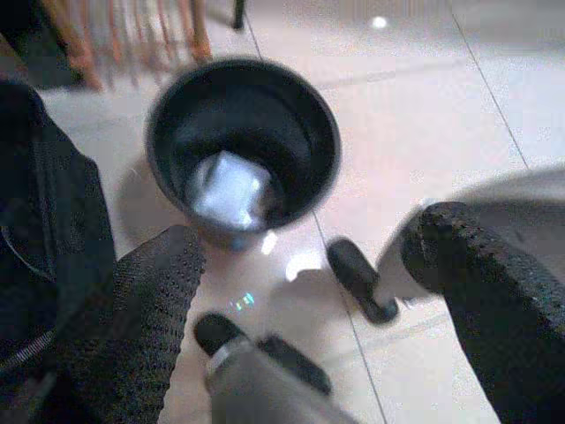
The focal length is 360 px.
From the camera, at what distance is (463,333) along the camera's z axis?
83mm

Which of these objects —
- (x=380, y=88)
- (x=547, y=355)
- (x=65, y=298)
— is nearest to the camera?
(x=547, y=355)

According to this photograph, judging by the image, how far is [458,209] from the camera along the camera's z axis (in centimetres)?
9.1

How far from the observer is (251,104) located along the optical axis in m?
0.590

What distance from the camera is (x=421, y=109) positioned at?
77.5 centimetres

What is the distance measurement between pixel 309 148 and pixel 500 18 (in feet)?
2.272

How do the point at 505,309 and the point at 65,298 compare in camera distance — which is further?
the point at 65,298

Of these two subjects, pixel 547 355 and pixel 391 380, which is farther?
pixel 391 380

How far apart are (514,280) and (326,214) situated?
62.0 centimetres

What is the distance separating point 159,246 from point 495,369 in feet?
0.251

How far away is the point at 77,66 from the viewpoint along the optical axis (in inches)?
25.35

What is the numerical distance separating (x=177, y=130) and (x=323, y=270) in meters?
0.351

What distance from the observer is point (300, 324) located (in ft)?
2.088

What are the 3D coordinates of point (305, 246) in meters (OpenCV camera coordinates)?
(0.037, 0.060, 0.666)

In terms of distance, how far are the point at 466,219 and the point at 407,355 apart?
646 millimetres

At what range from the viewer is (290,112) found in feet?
1.844

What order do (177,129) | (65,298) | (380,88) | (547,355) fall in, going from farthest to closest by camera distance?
(380,88), (177,129), (65,298), (547,355)

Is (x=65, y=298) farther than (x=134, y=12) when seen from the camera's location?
No

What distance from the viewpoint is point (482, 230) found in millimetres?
81

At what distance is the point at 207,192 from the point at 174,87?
0.205 m

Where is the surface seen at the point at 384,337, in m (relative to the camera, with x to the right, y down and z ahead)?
(0.180, 0.226, 0.653)

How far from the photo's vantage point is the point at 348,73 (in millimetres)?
762

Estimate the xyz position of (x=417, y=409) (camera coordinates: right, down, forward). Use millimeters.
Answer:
(233, 347, 633)
